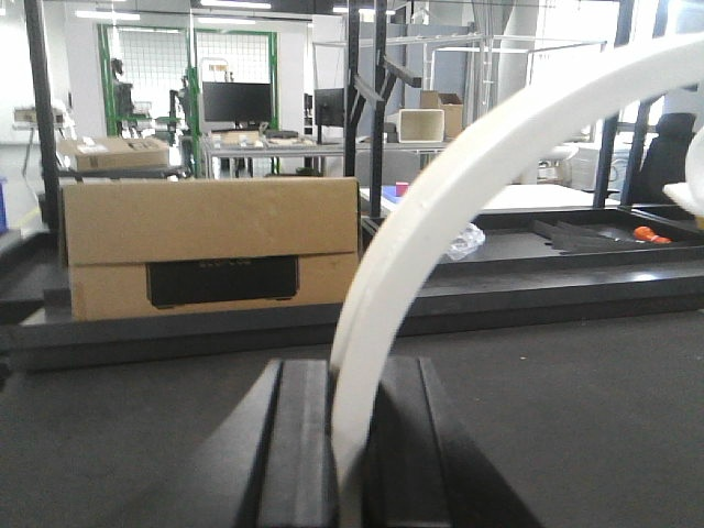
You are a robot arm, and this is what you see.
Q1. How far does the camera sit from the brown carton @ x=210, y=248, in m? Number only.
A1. 0.900

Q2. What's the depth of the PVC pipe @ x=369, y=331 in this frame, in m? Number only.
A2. 0.086

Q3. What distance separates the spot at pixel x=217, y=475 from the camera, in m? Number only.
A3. 0.074

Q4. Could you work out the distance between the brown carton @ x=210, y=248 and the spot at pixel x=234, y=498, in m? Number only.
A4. 0.853

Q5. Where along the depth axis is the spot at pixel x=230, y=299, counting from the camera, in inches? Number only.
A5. 36.4

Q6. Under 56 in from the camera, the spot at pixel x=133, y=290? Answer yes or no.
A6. Yes.

